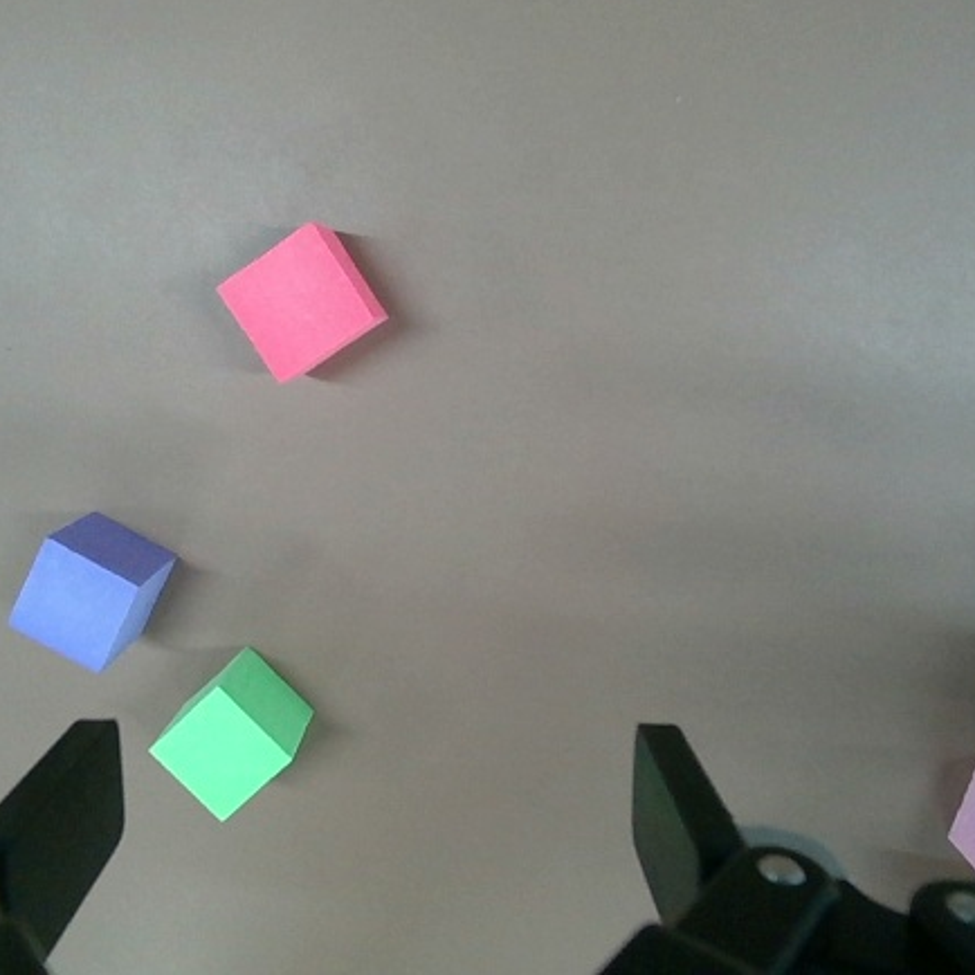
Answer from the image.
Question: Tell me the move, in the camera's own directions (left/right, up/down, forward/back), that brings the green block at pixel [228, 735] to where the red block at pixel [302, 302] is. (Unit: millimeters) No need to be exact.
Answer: right by 48, then up by 237, then back by 41

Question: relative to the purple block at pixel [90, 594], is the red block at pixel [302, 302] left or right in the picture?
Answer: right

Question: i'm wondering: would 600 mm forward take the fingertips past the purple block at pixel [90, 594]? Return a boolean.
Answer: True

